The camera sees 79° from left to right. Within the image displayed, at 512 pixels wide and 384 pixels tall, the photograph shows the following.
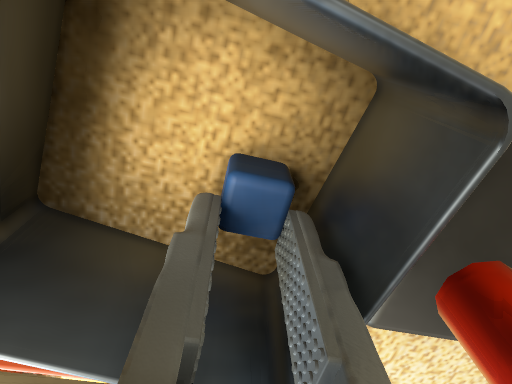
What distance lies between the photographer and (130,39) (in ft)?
0.393

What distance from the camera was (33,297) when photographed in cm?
10.9

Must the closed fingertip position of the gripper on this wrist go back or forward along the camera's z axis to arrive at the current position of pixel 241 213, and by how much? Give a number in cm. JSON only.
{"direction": "back", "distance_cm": 2.2}

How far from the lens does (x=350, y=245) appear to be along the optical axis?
0.355ft

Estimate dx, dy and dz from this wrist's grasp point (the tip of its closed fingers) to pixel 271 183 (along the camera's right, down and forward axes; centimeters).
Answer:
(0.9, -1.1, -2.6)

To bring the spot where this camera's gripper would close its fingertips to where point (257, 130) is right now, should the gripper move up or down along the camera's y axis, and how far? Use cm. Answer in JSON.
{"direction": "up", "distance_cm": 3.5}

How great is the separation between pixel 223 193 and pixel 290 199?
27mm

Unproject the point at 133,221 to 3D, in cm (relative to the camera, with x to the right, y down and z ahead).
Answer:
(-6.1, 1.5, 15.5)

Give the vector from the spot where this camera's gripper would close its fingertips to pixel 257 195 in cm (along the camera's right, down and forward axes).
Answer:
(0.4, -0.7, -2.5)

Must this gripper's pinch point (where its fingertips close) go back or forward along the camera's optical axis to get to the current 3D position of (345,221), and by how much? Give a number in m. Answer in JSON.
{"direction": "back", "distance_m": 0.029}

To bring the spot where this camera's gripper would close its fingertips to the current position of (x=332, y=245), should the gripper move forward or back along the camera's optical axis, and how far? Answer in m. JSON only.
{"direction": "back", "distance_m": 0.026}

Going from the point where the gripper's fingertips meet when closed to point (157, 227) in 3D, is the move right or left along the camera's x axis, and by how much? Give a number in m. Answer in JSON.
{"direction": "left", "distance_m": 0.047}

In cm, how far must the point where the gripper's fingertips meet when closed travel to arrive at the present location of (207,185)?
2.3

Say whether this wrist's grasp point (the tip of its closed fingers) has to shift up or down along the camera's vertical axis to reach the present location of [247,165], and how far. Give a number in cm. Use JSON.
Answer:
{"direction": "up", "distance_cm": 1.9}

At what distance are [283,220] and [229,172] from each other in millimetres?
30

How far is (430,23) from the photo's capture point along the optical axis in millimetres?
121

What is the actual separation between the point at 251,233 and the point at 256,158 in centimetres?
3.3

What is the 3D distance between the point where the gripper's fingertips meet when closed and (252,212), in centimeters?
2.2

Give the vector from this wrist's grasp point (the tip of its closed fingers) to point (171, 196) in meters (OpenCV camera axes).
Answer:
(-0.037, -0.006, 0.004)

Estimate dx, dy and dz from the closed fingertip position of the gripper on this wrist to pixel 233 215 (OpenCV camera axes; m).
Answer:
(-0.006, 0.001, -0.022)
